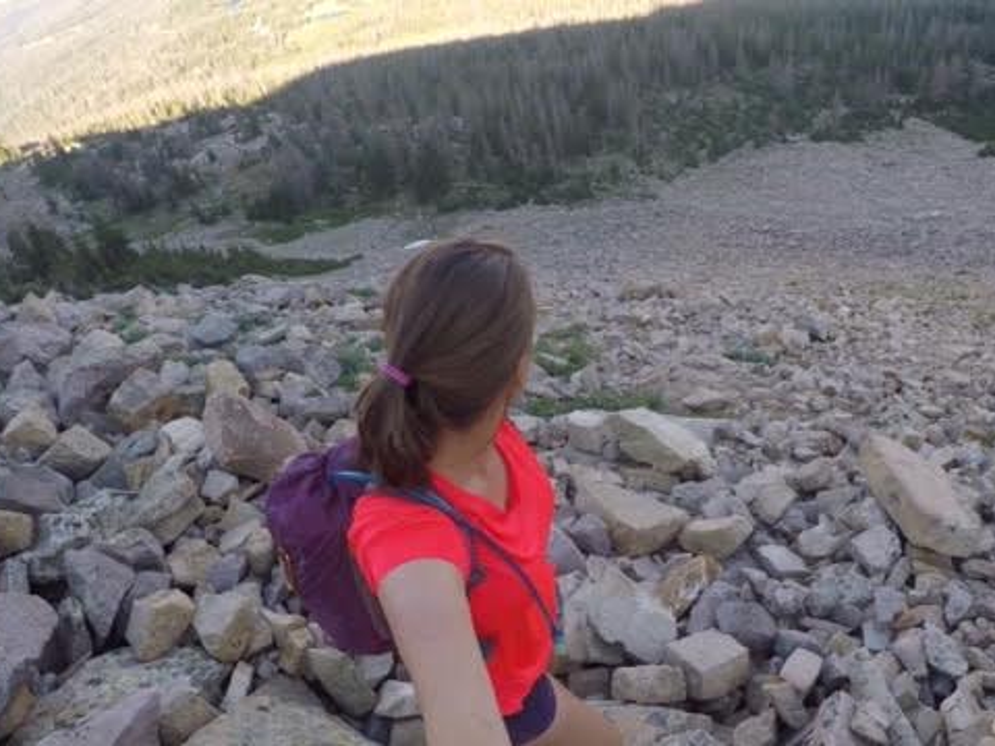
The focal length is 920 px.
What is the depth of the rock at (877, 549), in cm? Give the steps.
Edge pixels: (855, 535), (889, 568)
Real size ≈ 23.0 cm
Size in pixels = √((889 - 855)² + (568 - 535)²) = 47 px
Distance from the camera = focal length × real size / size in pixels = 920 × 23.0 / 47 = 450.2 cm
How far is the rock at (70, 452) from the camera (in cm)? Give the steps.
Edge pixels: (94, 433), (60, 473)
Real size ≈ 25.8 cm
Size in pixels = √((94 - 60)² + (473 - 433)²) = 52 px
Distance from the camera = focal length × real size / size in pixels = 920 × 25.8 / 52 = 456.5 cm
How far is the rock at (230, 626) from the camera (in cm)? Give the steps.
Edge pixels: (192, 625), (267, 625)
Real size ≈ 27.2 cm
Size in pixels = 267 - 192 = 75 px
Distance from the camera = focal length × real size / size in pixels = 920 × 27.2 / 75 = 333.7 cm
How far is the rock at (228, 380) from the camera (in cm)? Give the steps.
Edge pixels: (206, 388), (251, 388)
Real size ≈ 27.0 cm
Size in pixels = 251 - 206 = 45 px
Distance from the camera = focal length × real size / size in pixels = 920 × 27.0 / 45 = 552.0 cm
